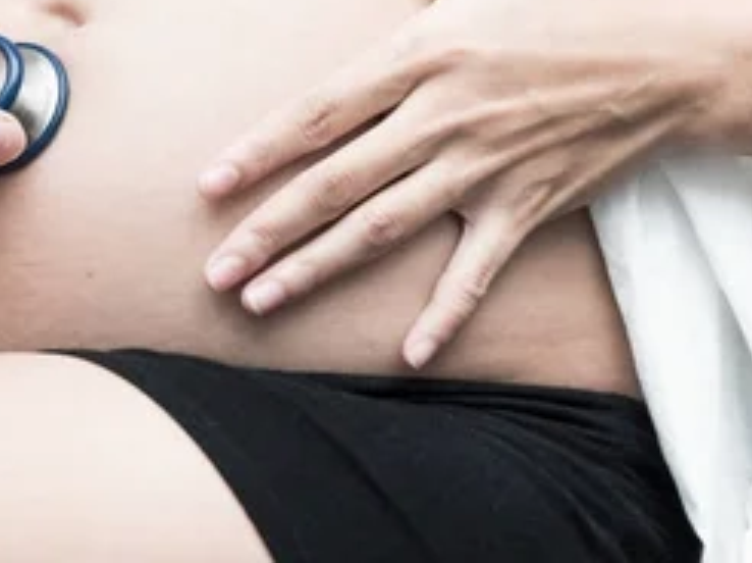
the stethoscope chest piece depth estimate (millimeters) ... 1166
